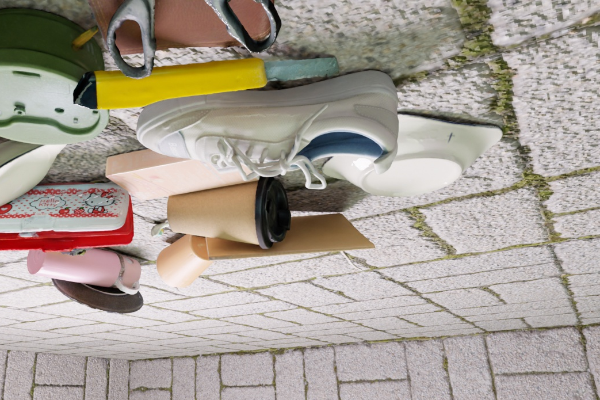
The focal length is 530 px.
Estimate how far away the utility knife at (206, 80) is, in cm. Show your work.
Edges: (73, 93), (338, 70)
Physical size parallel to the image plane ≈ 20.5 cm
Size in pixels = √((338 − 73)² + (93 − 70)²) = 266 px
Distance = focal length × physical size / size in pixels = 530 × 20.5 / 266 = 40.8 cm
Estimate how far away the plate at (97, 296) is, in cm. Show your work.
Edges: (53, 285), (143, 298)
Physical size parallel to the image plane ≈ 17.0 cm
Size in pixels = √((143 − 53)² + (298 − 285)²) = 91 px
Distance = focal length × physical size / size in pixels = 530 × 17.0 / 91 = 99.0 cm
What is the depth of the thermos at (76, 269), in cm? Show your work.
Edges: (27, 254), (140, 277)
Physical size parallel to the image plane ≈ 20.1 cm
Size in pixels = √((140 − 27)² + (277 − 254)²) = 115 px
Distance = focal length × physical size / size in pixels = 530 × 20.1 / 115 = 92.6 cm
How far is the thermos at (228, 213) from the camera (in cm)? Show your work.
Edges: (169, 226), (288, 202)
Physical size parallel to the image plane ≈ 15.2 cm
Size in pixels = √((288 − 169)² + (226 − 202)²) = 121 px
Distance = focal length × physical size / size in pixels = 530 × 15.2 / 121 = 66.6 cm
